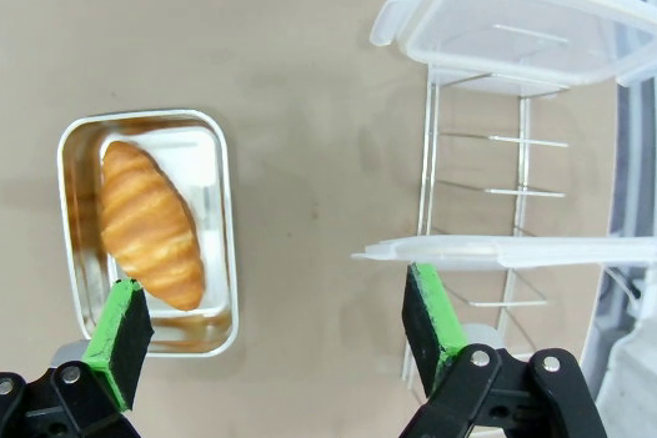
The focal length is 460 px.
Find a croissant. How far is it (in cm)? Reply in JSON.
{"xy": [149, 235], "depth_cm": 32.7}
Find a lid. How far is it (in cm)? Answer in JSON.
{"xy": [496, 18], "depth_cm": 24.3}
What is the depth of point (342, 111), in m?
0.358
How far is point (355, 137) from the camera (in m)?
0.360
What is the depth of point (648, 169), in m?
1.129
